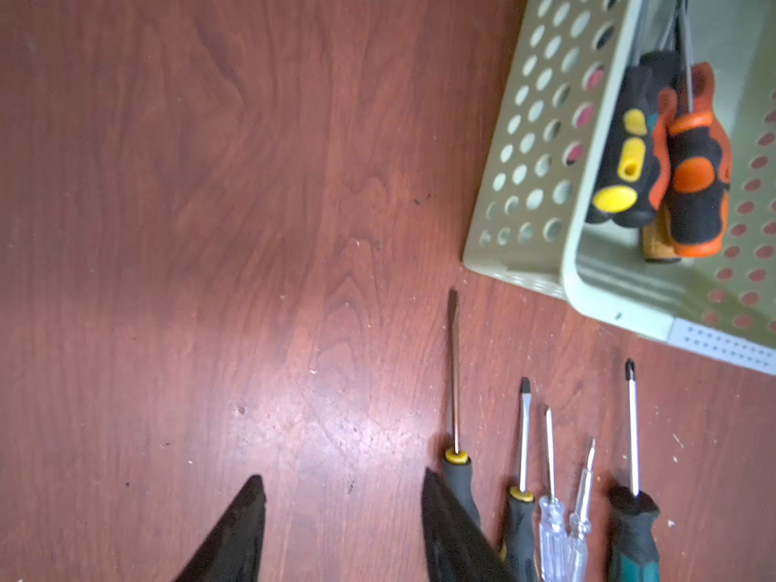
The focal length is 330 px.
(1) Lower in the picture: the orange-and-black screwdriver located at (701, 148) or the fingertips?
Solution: the fingertips
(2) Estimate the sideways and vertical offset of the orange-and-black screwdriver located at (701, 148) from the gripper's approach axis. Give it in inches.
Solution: 8.3 in to the right / 2.9 in up
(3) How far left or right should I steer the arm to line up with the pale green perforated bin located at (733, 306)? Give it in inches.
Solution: 10.4 in to the right
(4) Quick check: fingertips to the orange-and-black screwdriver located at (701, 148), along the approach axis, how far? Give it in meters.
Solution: 0.148 m
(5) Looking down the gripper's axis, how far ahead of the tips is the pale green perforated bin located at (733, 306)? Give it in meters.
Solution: 0.133 m
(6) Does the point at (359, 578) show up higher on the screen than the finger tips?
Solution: no
